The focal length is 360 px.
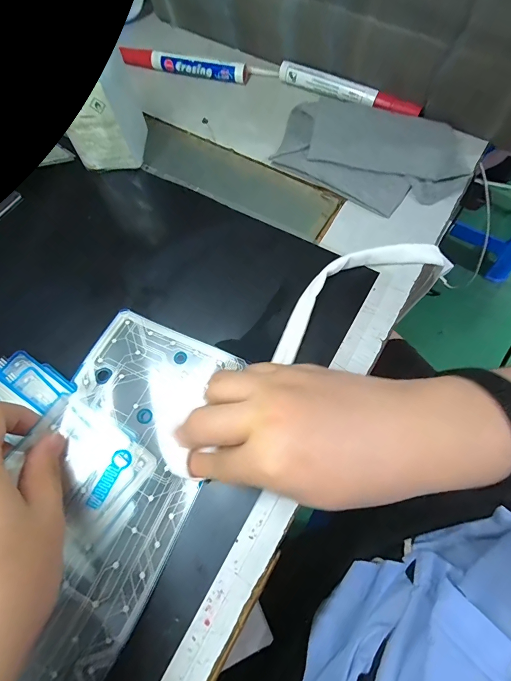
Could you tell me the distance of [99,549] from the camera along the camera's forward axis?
0.667ft

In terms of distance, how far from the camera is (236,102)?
35.2 centimetres

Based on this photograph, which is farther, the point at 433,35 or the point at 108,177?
the point at 108,177

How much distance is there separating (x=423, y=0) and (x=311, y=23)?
9.8cm

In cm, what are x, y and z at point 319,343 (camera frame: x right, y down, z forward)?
(4.5, 0.2, 25.2)

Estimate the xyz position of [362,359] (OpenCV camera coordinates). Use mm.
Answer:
(74, 13, 249)

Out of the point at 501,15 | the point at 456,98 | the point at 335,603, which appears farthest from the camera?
the point at 335,603

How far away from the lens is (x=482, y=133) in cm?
31.5

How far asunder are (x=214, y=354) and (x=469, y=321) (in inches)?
44.64

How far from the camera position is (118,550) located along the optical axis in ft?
0.675

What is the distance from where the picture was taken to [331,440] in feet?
0.568

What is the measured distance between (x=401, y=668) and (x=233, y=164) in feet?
1.378

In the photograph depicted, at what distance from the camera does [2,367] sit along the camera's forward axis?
0.811 ft

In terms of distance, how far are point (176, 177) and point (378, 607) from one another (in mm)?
441

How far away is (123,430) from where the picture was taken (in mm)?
231

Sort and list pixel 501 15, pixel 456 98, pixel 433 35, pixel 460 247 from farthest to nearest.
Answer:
pixel 460 247 > pixel 456 98 > pixel 433 35 > pixel 501 15

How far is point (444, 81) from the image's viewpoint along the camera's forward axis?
28.6 centimetres

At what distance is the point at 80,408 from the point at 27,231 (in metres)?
0.196

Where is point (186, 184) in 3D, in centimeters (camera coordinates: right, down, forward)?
(-6.1, -13.8, 31.6)

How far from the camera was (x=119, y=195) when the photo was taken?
328 millimetres

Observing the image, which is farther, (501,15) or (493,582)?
(493,582)

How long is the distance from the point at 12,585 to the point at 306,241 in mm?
268
